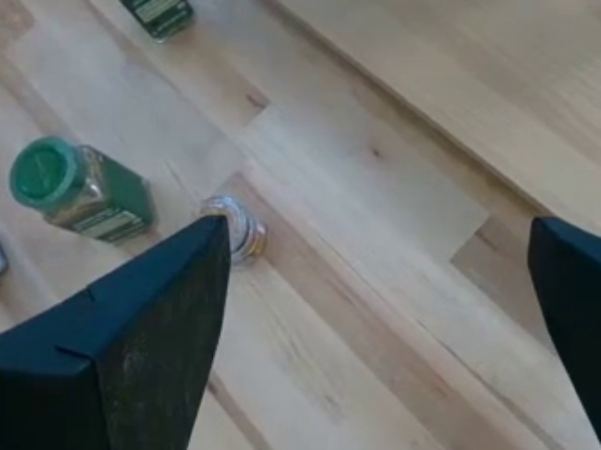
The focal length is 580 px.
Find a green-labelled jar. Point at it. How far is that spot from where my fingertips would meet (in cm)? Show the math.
Where the fingertips would meet: pixel (383, 240), depth: about 10.9 cm
Green-labelled jar: pixel (88, 192), depth: about 35.2 cm
Forward = object depth - fingertip depth = 35.2 - 10.9 = 24.3 cm
Right of the fingertips: about -15.7 cm
Down from the fingertips: about 1.3 cm
Distance = sqrt(forward^2 + right^2 + down^2) = sqrt(24.3^2 + (-15.7)^2 + 1.3^2) = 29.0 cm
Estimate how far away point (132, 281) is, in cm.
7.7
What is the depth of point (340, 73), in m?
0.451
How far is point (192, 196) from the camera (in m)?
0.437
